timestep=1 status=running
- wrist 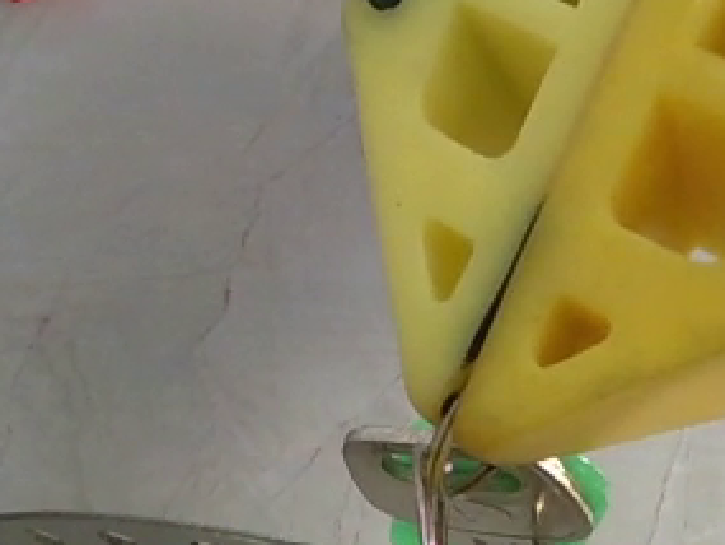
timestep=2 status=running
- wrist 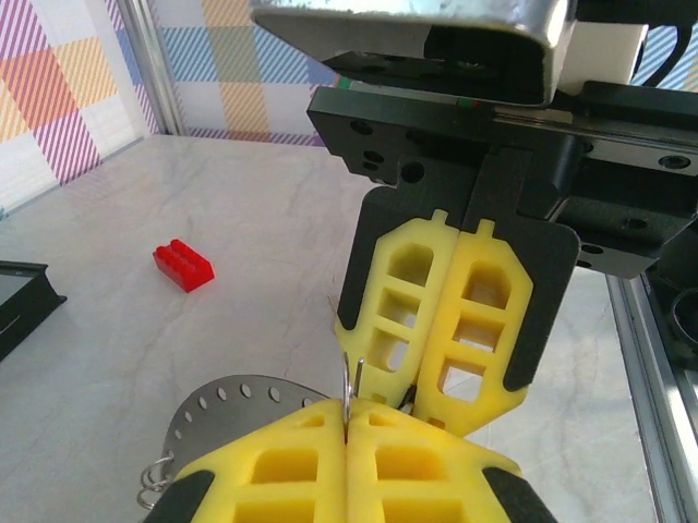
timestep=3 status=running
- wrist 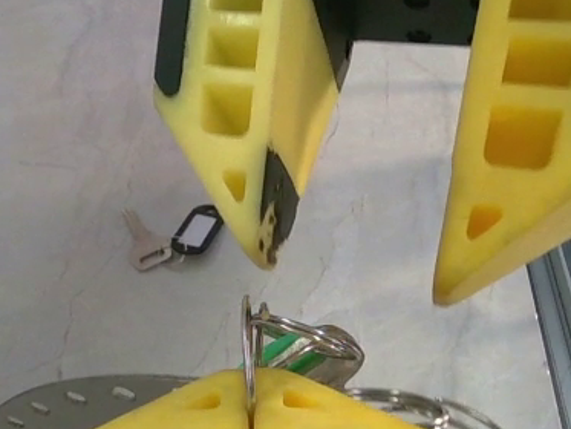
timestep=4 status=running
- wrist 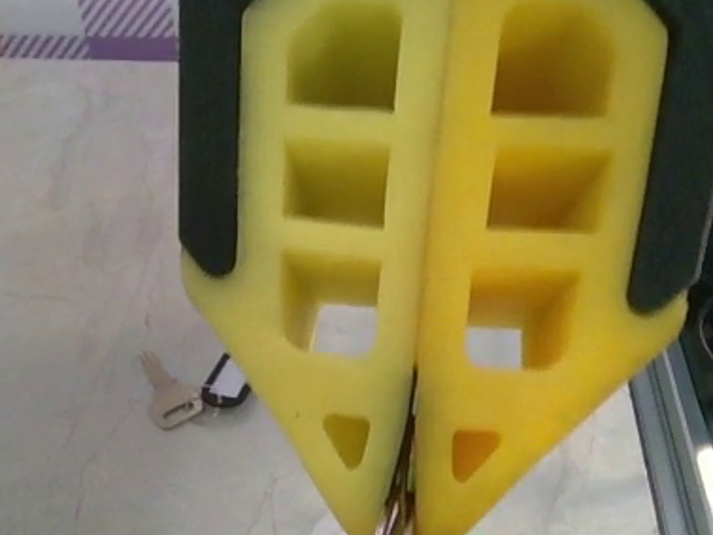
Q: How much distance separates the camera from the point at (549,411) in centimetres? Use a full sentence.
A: The point at (549,411) sits 7.5 cm from the camera.
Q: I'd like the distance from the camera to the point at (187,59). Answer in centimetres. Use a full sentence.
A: The point at (187,59) is at a depth of 7.3 cm.
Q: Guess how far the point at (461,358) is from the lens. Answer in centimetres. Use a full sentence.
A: From where the picture was taken, the point at (461,358) is about 7.5 cm away.
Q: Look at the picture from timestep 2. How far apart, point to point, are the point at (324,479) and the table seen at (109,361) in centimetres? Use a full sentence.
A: Going straight from the point at (324,479) to the table seen at (109,361) covers 34.6 cm.
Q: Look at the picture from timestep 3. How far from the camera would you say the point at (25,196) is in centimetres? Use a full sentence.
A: The image puts the point at (25,196) at a depth of 38.3 cm.
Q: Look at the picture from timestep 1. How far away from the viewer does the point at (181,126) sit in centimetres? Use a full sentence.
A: The distance between the lens and the point at (181,126) is 35.4 cm.
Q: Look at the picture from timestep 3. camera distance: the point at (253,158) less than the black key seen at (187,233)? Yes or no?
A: Yes
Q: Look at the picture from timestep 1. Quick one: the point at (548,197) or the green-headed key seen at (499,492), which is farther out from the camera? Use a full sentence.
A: Comparing the green-headed key seen at (499,492) with the point at (548,197), the object at greater depth is the green-headed key seen at (499,492).
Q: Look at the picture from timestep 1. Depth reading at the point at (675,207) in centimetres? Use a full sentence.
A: In camera coordinates, the point at (675,207) has a depth of 7.8 cm.
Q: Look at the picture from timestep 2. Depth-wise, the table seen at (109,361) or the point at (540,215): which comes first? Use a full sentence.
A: The nearer to the camera, of the table seen at (109,361) and the point at (540,215), is the point at (540,215).
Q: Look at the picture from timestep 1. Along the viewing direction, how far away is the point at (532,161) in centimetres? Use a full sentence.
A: From where the picture was taken, the point at (532,161) is about 7.6 cm away.
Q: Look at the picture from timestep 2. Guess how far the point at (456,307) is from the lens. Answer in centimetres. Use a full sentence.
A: The z-distance from the camera to the point at (456,307) is 10.2 cm.
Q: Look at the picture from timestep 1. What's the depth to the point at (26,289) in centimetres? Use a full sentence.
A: The point at (26,289) lies at roughly 31.1 cm from the camera.
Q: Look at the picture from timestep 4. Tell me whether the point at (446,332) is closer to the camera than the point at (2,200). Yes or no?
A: Yes
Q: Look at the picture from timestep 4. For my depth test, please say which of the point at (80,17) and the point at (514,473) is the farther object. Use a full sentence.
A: As for the point at (80,17) and the point at (514,473), the farther away is the point at (80,17).
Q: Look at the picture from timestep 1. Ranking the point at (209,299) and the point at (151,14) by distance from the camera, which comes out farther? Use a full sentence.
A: Comparing the point at (209,299) with the point at (151,14), the object at greater depth is the point at (151,14).
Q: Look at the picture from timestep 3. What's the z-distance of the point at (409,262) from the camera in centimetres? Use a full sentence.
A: Along the camera's viewing axis, the point at (409,262) is 34.9 cm out.
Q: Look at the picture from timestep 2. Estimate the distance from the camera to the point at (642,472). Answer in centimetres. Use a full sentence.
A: The camera's distance to the point at (642,472) comes out to 25.3 cm.
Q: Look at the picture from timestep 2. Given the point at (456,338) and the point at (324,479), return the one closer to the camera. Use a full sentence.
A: Weighing the point at (456,338) against the point at (324,479) for camera distance, the nearer is the point at (324,479).
